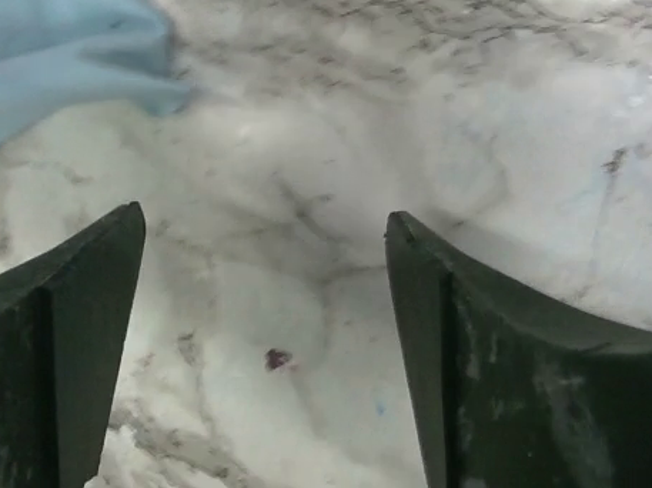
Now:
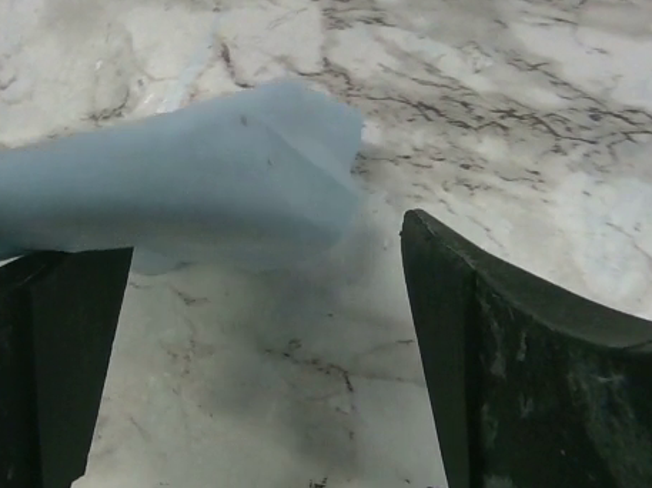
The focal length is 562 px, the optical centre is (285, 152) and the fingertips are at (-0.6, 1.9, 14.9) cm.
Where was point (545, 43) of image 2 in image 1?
out of view
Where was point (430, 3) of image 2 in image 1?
out of view
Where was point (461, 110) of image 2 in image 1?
out of view
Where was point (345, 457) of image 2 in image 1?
[207, 319]
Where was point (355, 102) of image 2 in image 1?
out of view
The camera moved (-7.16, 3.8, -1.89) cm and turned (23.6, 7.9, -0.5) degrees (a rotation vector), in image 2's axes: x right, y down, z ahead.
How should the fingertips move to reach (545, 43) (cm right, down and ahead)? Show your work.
In image 1: out of view, so can't triangulate
Depth by eye ≈ 19.1 cm
Right of the camera = (x − centre x) × depth ÷ focal length = (545 − 285) × 19.1 ÷ 562 = 8.8 cm
Down from the camera = (y − centre y) × depth ÷ focal length = (43 − 152) × 19.1 ÷ 562 = -3.7 cm
From the fingertips = (right, down, depth) − fingertips = (8.8, -3.7, 19.1) − (-0.6, 1.9, 14.9) = (9.4, -5.6, 4.2) cm
Would closing now pinch that exact spot? no
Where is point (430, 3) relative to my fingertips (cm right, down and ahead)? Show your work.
In image 1: out of view, so can't triangulate
Depth by eye ≈ 20.3 cm
Right of the camera = (x − centre x) × depth ÷ focal length = (430 − 285) × 20.3 ÷ 562 = 5.2 cm
Down from the camera = (y − centre y) × depth ÷ focal length = (3 − 152) × 20.3 ÷ 562 = -5.4 cm
From the fingertips = (right, down, depth) − fingertips = (5.2, -5.4, 20.3) − (-0.6, 1.9, 14.9) = (5.8, -7.3, 5.4) cm
Would closing now pinch that exact spot? no
